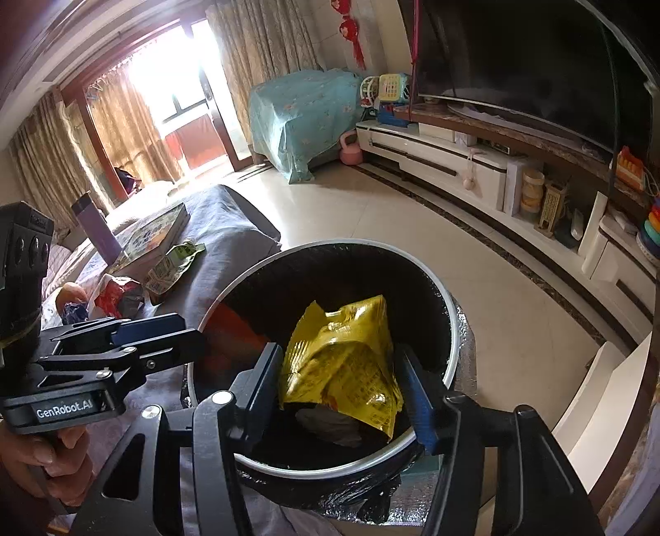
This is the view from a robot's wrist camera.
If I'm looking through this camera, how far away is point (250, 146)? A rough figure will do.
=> approximately 2095 mm
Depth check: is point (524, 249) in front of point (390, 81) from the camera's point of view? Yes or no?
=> yes
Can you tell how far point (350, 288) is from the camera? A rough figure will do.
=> approximately 243 mm
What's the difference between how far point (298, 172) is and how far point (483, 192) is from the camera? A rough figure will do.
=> approximately 746 mm
